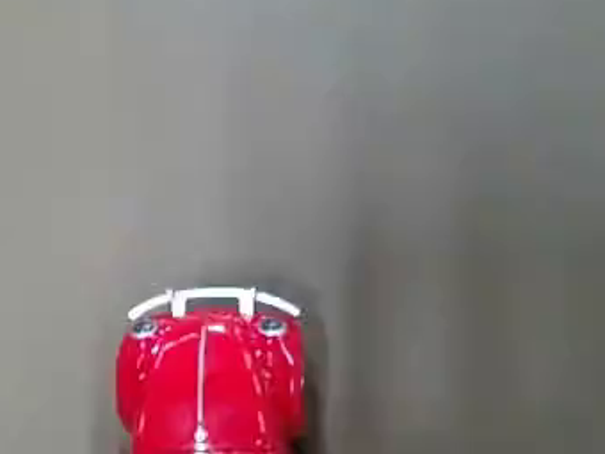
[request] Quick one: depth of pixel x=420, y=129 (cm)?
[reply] 17.5 cm
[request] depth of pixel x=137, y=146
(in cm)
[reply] 18.2 cm
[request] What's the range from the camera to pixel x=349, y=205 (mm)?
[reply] 175 mm
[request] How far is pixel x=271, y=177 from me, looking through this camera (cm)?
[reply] 17.8 cm
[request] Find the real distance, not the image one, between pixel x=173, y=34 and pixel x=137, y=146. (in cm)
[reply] 3.1 cm
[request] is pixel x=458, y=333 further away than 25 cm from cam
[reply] no
